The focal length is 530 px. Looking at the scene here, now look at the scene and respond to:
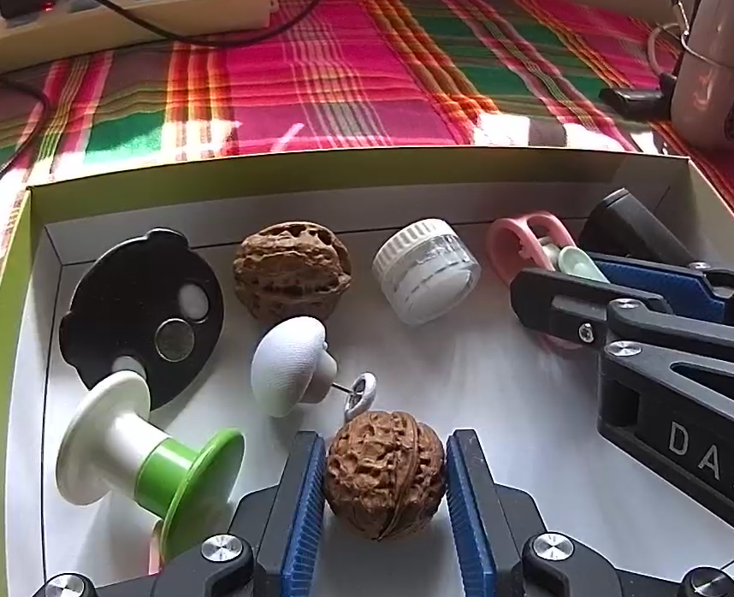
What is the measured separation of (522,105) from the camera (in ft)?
0.851

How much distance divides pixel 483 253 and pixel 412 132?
78 mm

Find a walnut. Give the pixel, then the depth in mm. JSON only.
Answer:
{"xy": [384, 474], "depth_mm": 105}

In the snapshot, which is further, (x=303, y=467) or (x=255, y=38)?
(x=255, y=38)

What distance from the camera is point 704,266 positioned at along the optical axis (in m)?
0.134

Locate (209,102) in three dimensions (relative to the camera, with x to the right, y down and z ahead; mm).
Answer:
(-73, -91, 225)

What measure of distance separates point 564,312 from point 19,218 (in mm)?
150

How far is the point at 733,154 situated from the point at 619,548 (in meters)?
0.289

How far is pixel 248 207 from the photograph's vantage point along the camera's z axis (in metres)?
0.158

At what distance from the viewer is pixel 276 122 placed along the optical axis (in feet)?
0.712

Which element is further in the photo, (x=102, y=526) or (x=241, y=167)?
(x=241, y=167)

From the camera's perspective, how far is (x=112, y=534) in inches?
4.28

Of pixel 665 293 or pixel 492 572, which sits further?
pixel 665 293

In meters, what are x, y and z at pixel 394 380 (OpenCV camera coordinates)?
(0.008, 0.023, 0.146)

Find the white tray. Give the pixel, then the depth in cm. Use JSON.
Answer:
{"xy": [29, 416], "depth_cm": 11.4}

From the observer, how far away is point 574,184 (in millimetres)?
183

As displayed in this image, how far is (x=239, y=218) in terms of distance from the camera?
160mm

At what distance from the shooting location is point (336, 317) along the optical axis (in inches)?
6.17

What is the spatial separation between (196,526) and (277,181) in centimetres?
9.9
